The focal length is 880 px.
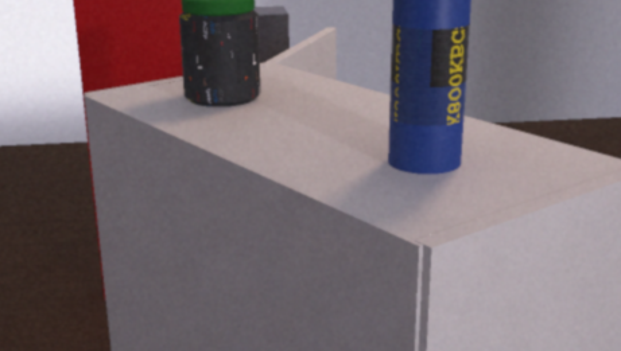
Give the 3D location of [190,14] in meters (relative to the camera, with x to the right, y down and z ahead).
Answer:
(-0.120, -0.161, 0.886)

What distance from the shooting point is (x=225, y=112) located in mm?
889

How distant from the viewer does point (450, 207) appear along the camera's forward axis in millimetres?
637

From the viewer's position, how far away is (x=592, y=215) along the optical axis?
2.214 ft

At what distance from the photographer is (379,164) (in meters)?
0.730

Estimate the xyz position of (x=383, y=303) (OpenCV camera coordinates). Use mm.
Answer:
(51, 90, 616)

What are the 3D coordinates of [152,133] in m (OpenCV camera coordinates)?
(-0.152, -0.040, 0.847)

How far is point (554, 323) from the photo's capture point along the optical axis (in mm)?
683

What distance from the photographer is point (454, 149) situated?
0.708 metres

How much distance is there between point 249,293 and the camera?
763mm

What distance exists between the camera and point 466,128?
2.714 ft

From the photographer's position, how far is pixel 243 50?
35.12 inches
